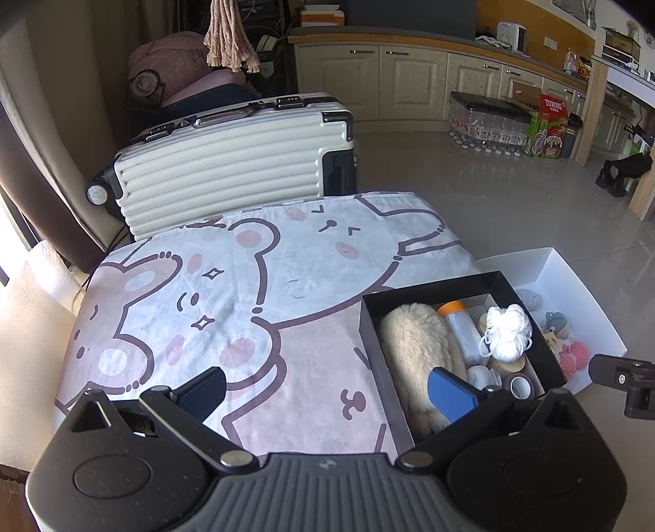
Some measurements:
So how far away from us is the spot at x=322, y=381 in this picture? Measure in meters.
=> around 0.347 meters
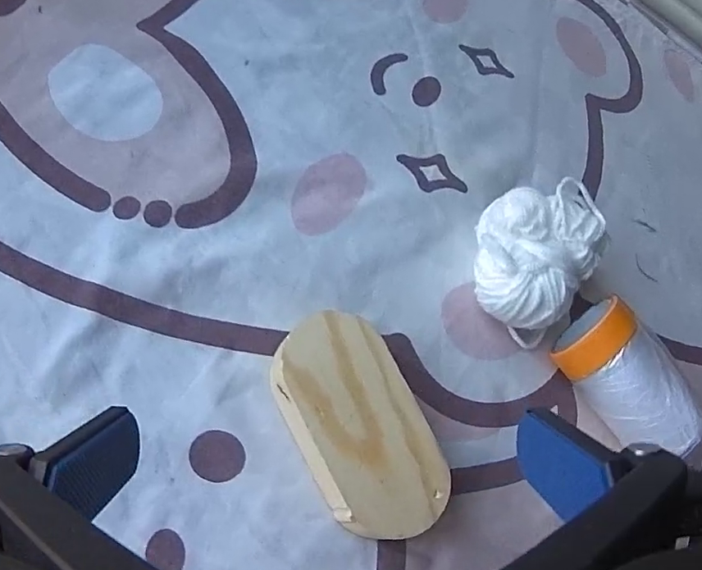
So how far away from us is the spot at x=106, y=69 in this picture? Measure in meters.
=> around 0.269 meters
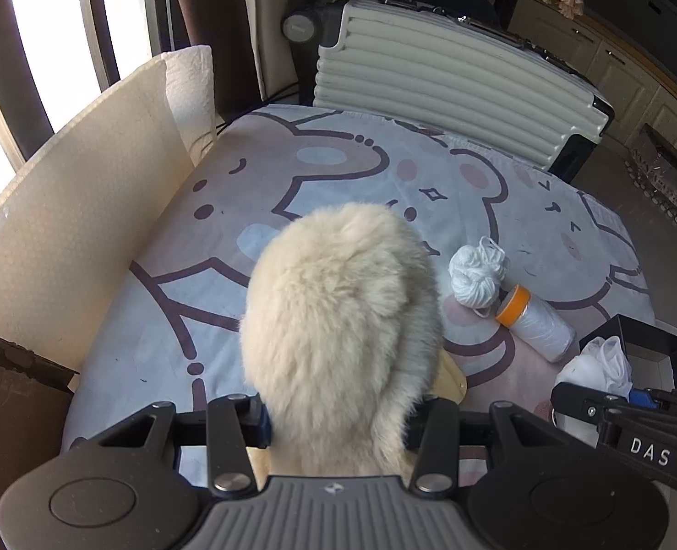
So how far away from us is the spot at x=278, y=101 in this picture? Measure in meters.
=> around 0.523 meters
